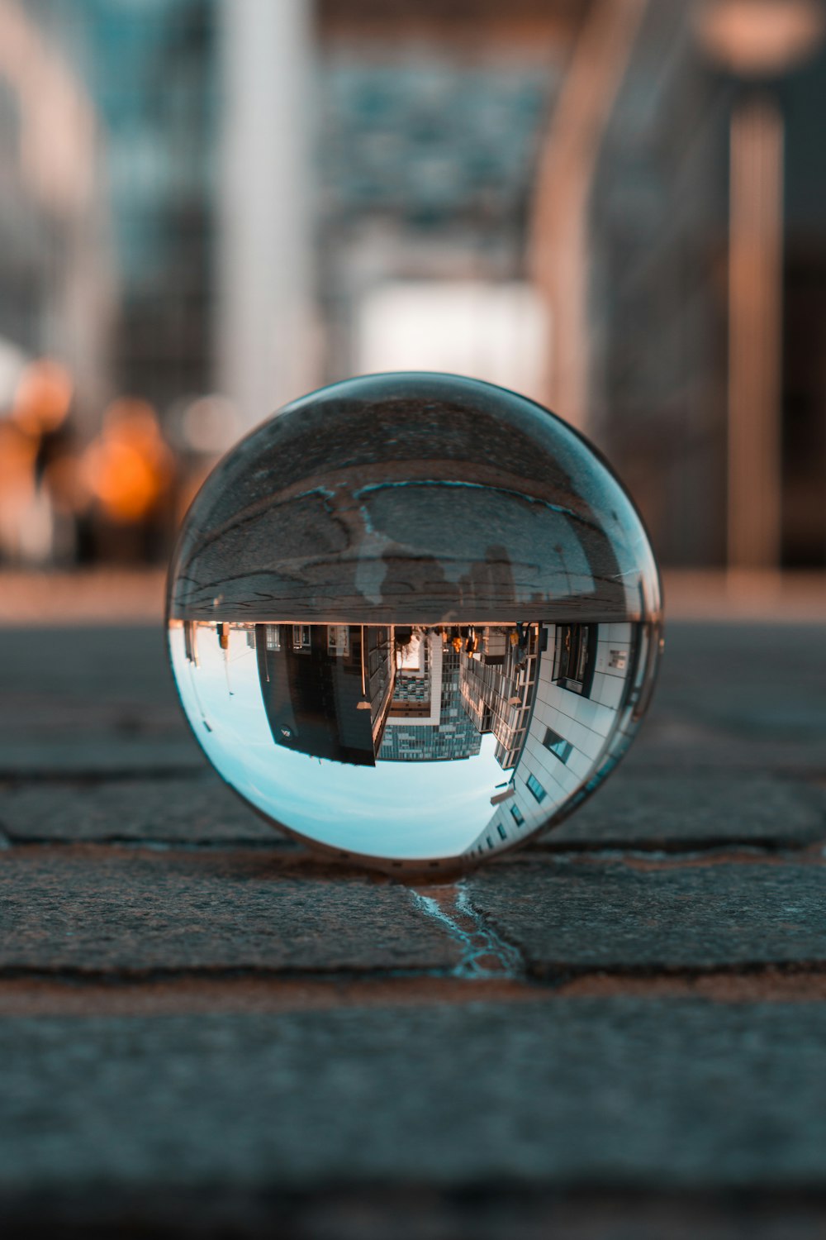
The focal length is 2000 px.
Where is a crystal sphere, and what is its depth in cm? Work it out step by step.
Pixel: (412, 619)
Edge pixels: (287, 407), (535, 831)
Size in the image = √((535 - 287)² + (831 - 407)²) = 491 px
Actual size ≈ 7.9 cm
Distance from the camera = focal length · actual size / size in the image = 2000 · 7.9 / 491 = 32.2 cm
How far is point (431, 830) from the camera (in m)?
0.323
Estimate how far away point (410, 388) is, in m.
0.333
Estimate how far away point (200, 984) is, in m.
0.276
